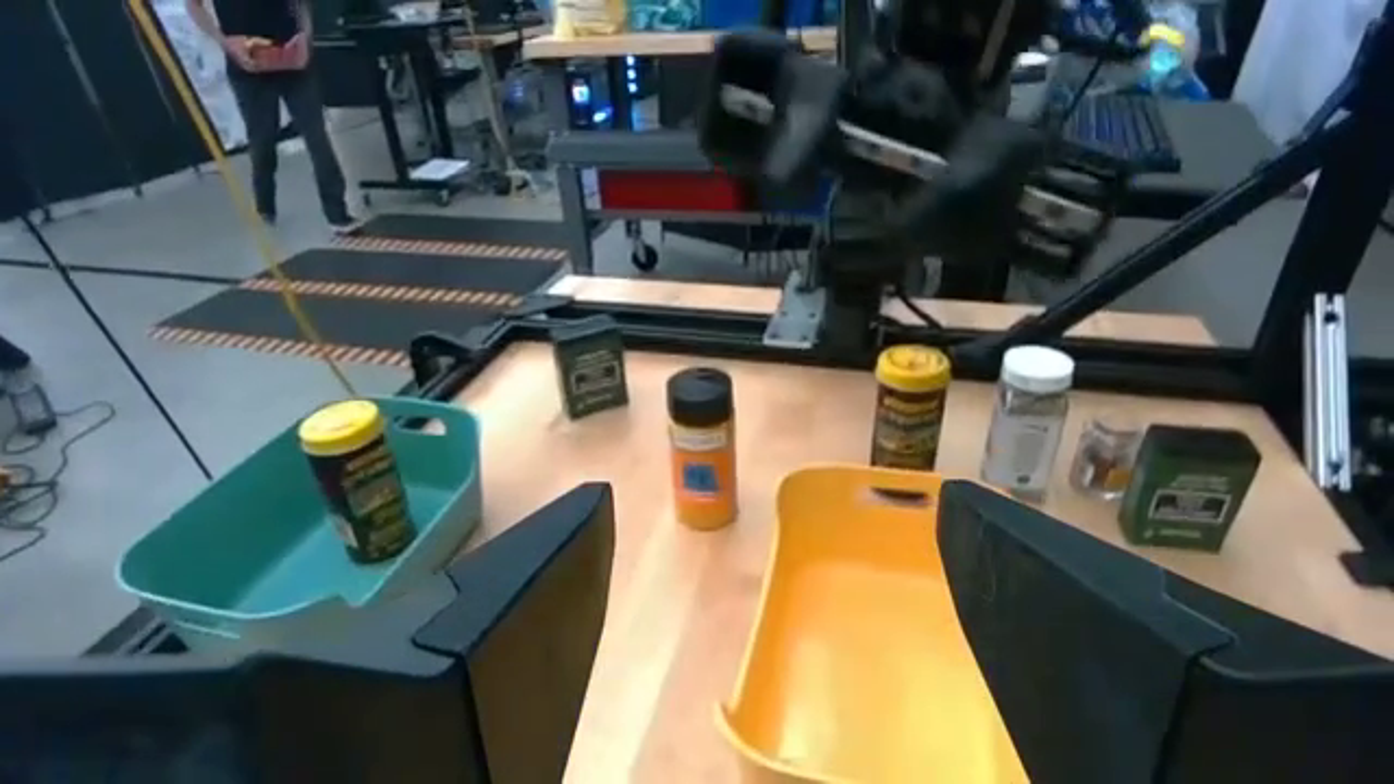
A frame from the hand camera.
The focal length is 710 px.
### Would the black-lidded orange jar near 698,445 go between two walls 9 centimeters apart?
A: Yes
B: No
A: Yes

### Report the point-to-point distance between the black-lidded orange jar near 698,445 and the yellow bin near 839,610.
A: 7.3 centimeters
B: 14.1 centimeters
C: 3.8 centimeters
B: 14.1 centimeters

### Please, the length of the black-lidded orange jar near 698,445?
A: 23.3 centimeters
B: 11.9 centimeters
B: 11.9 centimeters

